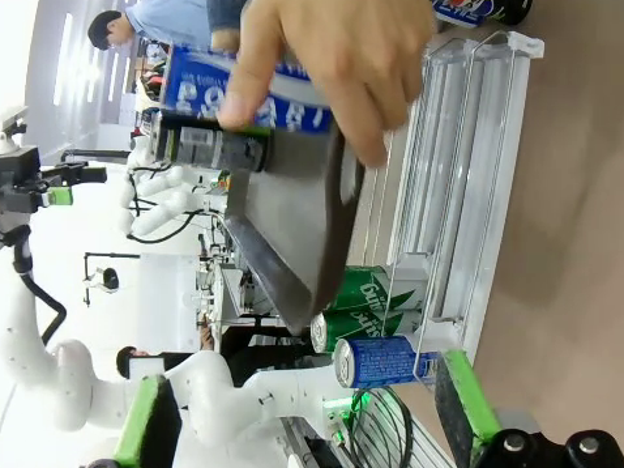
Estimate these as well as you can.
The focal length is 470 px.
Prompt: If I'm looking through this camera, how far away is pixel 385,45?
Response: The distance between the lens and pixel 385,45 is 0.248 m.

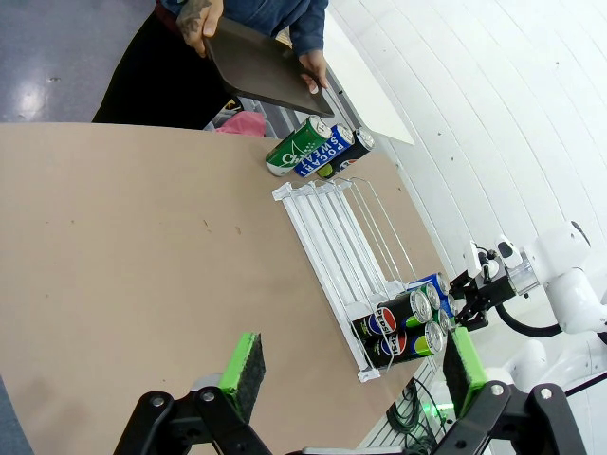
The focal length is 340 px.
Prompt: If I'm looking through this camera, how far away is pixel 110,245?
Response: The distance between the lens and pixel 110,245 is 0.356 m.

